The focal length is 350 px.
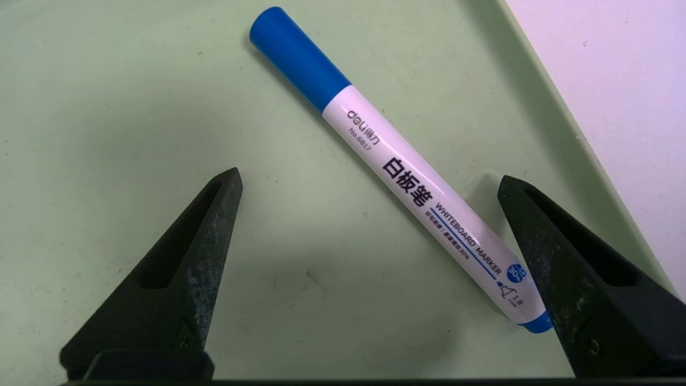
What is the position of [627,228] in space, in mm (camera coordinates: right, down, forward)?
(106, 12, 127)

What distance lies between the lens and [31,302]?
124 mm

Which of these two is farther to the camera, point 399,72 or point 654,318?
point 399,72

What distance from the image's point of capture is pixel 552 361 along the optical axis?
12.9 cm

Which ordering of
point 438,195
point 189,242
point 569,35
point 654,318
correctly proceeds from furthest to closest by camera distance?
point 569,35
point 438,195
point 189,242
point 654,318

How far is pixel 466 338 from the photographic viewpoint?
12.8cm

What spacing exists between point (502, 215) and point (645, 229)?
5.8cm

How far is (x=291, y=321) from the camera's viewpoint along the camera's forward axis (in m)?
0.13

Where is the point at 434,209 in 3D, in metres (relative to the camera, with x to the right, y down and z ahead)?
(0.031, 0.005, 0.115)

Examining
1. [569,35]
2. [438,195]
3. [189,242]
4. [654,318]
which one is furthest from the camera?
[569,35]

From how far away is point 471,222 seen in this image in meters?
0.12

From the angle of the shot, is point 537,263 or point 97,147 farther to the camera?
point 97,147

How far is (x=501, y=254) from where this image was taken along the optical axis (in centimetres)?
11.5

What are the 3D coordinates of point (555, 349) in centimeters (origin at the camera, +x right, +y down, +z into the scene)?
(8.1, 5.8, 12.9)

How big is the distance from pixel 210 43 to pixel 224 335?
4.33 inches

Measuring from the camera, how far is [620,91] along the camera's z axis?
138 mm

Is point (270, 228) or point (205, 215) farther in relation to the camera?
point (270, 228)

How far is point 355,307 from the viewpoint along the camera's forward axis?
0.13 metres

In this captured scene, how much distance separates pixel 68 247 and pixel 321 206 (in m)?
0.09

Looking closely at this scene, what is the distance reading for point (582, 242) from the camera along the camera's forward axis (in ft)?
0.29

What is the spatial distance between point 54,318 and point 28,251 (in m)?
0.03

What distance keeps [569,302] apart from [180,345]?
3.57 inches

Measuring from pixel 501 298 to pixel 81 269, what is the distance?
15.0 cm
